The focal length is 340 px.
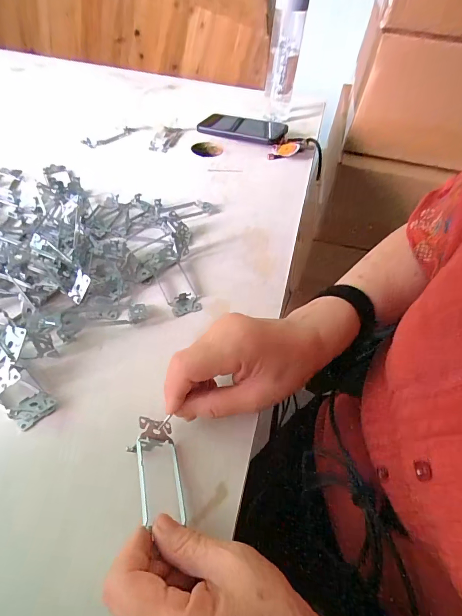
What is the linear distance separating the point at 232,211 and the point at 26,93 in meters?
0.677

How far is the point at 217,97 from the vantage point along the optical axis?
2.770ft

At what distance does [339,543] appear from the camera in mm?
271

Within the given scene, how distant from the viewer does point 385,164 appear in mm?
865

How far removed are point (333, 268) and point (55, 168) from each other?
2.506ft

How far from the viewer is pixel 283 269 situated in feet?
1.537

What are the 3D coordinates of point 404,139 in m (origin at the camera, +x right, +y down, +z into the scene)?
(0.438, -0.410, 0.954)

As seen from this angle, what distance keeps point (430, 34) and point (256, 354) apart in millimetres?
832

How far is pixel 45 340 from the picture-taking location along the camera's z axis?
0.313 metres

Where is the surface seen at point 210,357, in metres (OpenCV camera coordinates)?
(-0.015, 0.039, 0.241)

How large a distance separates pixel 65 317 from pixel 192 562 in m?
0.269

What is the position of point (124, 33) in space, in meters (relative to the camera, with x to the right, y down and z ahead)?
(-0.428, -1.055, 1.502)

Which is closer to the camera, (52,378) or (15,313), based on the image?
(52,378)

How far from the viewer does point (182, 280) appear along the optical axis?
1.356 feet

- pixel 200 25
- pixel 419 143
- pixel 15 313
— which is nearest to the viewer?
pixel 15 313

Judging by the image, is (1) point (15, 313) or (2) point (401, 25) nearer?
(1) point (15, 313)

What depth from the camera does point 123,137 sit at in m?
0.674

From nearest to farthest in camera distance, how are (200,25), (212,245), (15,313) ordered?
(15,313)
(212,245)
(200,25)

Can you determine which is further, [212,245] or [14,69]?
[14,69]

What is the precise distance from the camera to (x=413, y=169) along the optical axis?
0.867 metres

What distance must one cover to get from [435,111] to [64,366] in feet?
3.360

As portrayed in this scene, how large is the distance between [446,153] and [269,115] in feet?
1.800

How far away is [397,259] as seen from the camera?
13.43 inches
